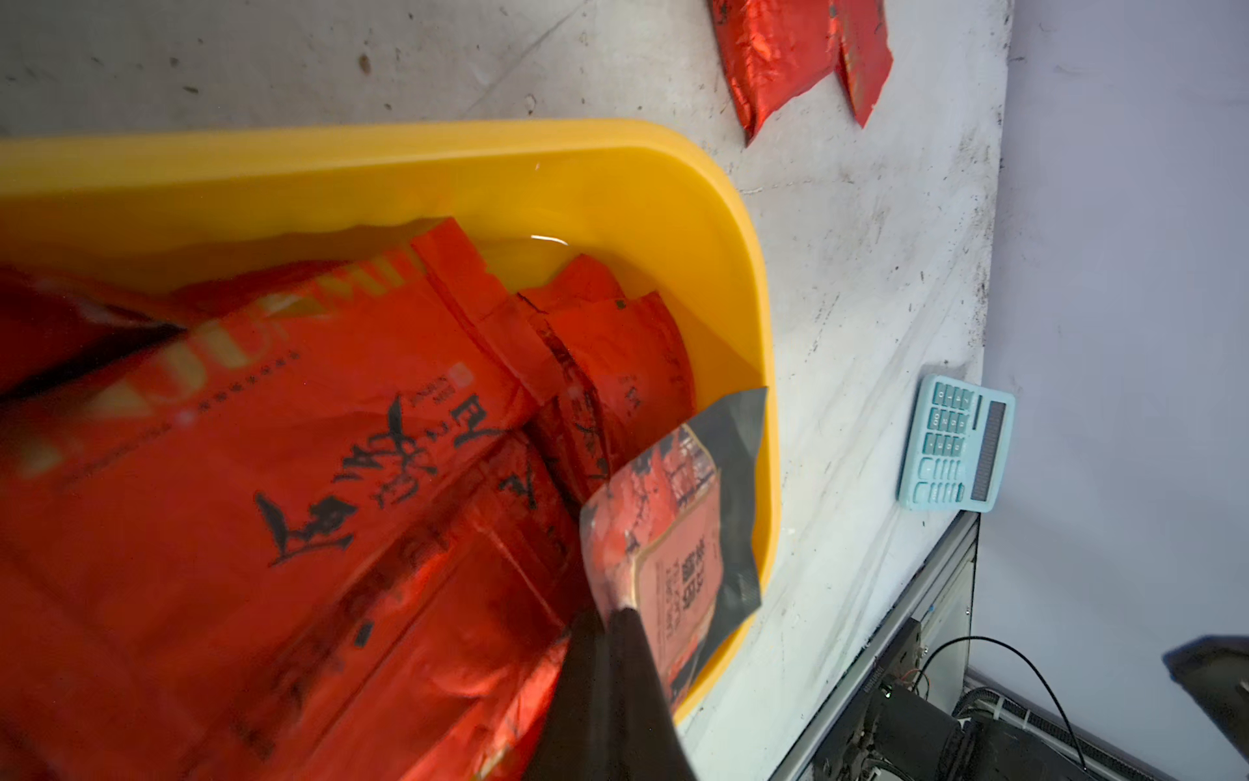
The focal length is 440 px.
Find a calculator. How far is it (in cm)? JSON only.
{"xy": [965, 416], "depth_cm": 42.8}
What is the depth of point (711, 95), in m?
0.20
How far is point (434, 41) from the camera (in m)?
0.13
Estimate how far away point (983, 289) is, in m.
0.48
